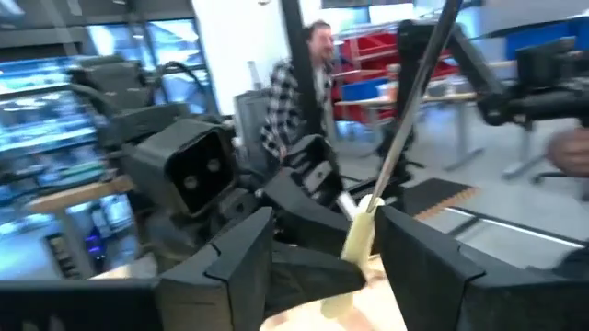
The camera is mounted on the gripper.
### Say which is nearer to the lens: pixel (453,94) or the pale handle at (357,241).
the pale handle at (357,241)

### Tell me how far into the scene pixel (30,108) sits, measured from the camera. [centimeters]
328.5cm

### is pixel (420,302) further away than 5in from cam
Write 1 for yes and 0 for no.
0

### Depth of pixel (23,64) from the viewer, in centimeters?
320.3cm

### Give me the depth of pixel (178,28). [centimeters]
404.8cm

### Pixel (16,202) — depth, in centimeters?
320.2cm

